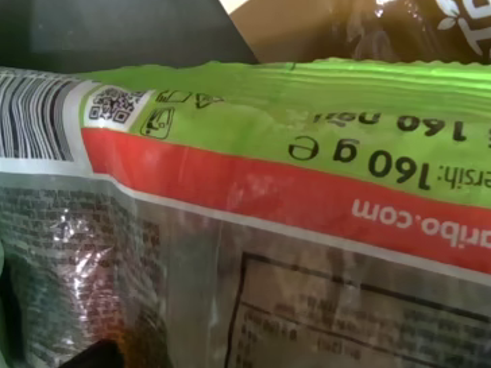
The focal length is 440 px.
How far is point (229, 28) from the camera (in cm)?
10.3
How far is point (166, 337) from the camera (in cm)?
7.9
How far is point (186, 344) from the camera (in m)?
0.076
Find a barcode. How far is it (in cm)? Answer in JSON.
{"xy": [20, 96], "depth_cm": 8.8}
